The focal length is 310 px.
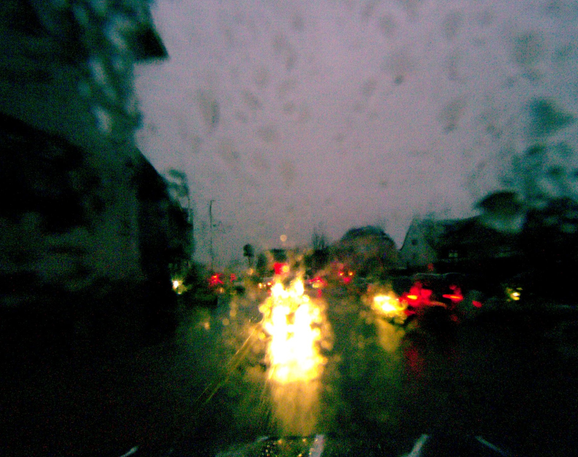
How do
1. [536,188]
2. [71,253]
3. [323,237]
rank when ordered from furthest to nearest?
[323,237] > [536,188] > [71,253]

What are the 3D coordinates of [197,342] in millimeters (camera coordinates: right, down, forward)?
(-2276, 2914, 7784)

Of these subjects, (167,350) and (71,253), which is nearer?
(71,253)

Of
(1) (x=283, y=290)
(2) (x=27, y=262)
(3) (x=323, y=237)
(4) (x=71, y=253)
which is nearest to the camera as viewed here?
(2) (x=27, y=262)

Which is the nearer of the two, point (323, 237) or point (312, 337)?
point (312, 337)

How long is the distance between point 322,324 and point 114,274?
6.72m

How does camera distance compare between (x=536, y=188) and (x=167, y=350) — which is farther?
(x=536, y=188)

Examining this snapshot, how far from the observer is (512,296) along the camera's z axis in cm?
1438

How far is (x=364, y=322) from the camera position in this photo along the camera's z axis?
10.5 meters

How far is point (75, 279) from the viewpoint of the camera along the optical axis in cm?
537

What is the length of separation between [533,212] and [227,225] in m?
23.2

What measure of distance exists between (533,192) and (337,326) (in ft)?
24.8

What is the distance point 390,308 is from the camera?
33.2ft

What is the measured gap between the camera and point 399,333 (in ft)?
27.3

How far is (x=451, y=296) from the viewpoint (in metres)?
7.78

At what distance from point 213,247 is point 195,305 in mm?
9628

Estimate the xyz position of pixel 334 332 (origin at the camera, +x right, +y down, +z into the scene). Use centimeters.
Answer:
(140, 313, 889)

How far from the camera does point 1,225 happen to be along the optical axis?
15.2 feet

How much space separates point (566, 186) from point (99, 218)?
11.7m

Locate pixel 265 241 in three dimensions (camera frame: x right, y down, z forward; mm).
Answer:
(-3471, 2380, 52453)

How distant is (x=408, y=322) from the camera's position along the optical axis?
797cm

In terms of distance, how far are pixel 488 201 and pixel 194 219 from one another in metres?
40.2

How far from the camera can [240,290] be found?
30.4m
